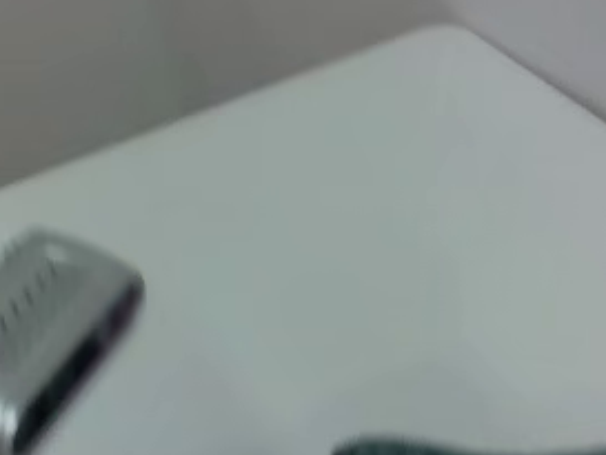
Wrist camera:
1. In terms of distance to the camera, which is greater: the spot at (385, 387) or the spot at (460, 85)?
the spot at (460, 85)
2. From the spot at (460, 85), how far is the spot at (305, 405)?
approx. 301 millimetres
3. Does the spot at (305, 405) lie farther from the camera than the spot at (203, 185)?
no
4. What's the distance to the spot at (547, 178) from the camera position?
approx. 765 millimetres
